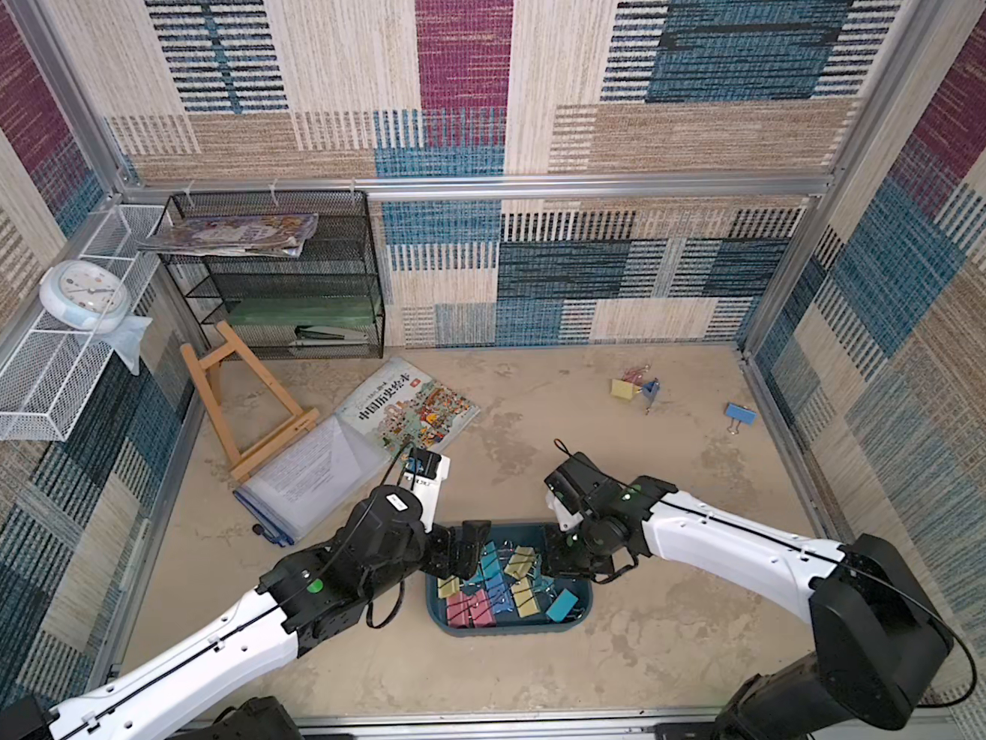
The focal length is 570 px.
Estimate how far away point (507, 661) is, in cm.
84.4
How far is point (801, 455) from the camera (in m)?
1.10
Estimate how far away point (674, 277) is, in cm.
114.2
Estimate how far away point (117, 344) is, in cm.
77.5
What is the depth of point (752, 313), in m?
1.20
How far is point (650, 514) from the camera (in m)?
0.60
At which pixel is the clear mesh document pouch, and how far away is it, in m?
(295, 496), 1.005 m
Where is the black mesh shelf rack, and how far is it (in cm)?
(322, 301), 110.5 cm
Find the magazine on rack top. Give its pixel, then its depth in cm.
(284, 235), 88.5 cm
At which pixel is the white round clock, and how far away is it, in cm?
(99, 298), 77.2 cm
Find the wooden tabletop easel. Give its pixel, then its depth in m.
(242, 468), 0.992 m
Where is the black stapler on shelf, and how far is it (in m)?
(304, 332), 1.124 m
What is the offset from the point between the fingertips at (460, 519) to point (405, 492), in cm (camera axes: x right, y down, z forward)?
-5.7, -6.2, -16.8
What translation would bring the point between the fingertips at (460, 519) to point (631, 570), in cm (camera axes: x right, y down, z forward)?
21.0, 4.9, -6.3
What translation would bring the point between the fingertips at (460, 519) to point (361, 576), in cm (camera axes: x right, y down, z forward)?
-9.7, 1.3, -20.7
